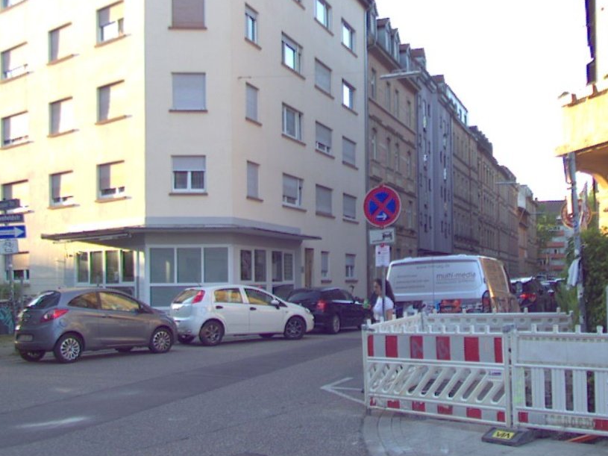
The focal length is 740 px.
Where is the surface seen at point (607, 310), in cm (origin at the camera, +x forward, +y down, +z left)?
(787, 87, -326)

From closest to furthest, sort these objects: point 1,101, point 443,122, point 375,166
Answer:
point 1,101 → point 375,166 → point 443,122

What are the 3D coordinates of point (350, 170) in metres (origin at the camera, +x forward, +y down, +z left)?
(38.03, -2.83, -2.40)

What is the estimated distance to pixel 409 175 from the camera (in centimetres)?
5007

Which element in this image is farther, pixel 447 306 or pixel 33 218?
pixel 33 218

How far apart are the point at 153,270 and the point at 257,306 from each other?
715cm

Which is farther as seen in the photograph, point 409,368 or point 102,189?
point 102,189

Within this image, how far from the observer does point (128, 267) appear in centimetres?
3116

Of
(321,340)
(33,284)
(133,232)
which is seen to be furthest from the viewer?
(33,284)

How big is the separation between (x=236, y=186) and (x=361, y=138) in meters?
15.3

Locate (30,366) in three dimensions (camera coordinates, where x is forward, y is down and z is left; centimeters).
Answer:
(1505, 272, 550)

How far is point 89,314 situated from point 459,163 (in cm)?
5601

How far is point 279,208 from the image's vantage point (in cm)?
2927

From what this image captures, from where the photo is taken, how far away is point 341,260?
36.1 m

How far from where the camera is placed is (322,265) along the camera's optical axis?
34.0m

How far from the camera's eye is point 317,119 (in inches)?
1327

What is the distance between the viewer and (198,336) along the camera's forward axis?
18225mm

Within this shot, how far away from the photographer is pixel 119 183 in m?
26.6

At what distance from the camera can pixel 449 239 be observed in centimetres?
6199

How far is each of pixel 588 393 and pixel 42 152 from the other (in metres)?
26.3

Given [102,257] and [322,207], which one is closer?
[102,257]

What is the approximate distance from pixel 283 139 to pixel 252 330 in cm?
1243

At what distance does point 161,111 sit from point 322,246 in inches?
430
